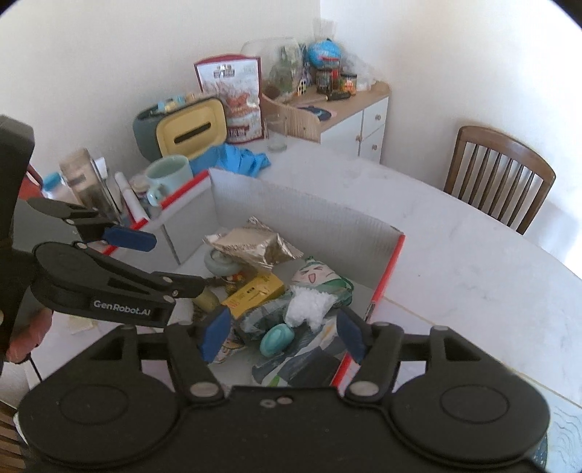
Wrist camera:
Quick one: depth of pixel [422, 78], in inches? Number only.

33.0

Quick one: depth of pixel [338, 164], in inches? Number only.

22.3

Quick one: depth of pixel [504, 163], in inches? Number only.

30.6

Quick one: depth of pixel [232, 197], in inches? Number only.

15.0

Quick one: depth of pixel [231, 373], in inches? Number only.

10.7

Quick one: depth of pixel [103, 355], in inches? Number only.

2.6

